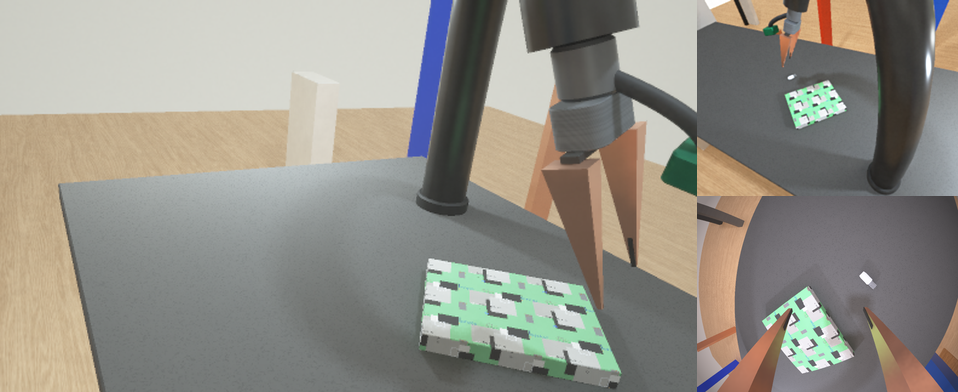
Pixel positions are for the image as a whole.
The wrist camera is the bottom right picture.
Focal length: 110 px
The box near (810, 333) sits 10 inches from the camera.
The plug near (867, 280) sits 8 inches from the camera.
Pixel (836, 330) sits 9 inches from the camera.
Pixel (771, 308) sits 11 inches from the camera.
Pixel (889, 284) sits 9 inches from the camera.
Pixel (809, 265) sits 10 inches from the camera.
